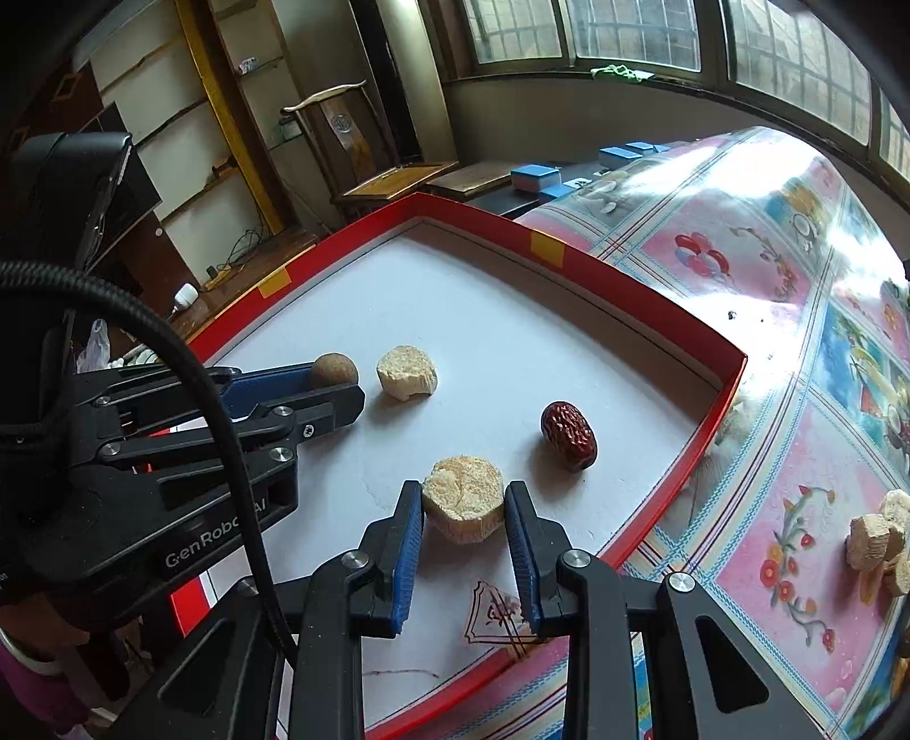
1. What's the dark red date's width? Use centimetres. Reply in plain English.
I'd estimate 1.6 cm.
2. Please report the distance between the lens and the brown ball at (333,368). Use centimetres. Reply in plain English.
Its depth is about 15.2 cm.
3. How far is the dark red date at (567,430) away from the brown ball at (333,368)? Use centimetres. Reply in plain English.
About 10.4 cm apart.
